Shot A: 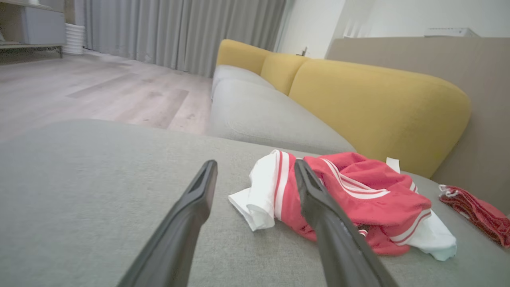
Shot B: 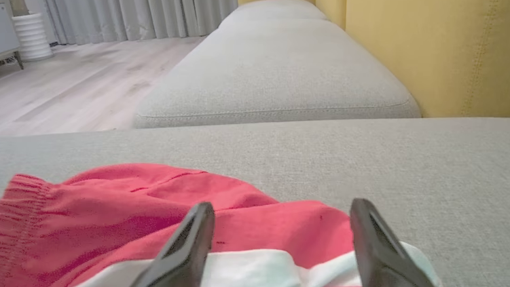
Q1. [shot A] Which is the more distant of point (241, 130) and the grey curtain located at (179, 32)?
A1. the grey curtain located at (179, 32)

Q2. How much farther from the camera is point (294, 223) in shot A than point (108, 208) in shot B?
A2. 4.6cm

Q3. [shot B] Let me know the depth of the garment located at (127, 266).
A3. 15.8cm

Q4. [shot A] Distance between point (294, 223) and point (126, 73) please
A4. 272.6cm

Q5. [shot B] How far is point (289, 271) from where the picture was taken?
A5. 16.1cm

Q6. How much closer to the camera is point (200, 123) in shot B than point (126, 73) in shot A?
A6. 160.6cm

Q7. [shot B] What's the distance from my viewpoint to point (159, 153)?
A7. 36.8cm

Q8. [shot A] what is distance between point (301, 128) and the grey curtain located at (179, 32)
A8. 335.2cm

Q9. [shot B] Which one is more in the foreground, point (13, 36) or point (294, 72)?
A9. point (294, 72)

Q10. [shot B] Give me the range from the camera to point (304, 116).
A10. 60.7cm

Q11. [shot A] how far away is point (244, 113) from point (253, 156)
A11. 38.7cm

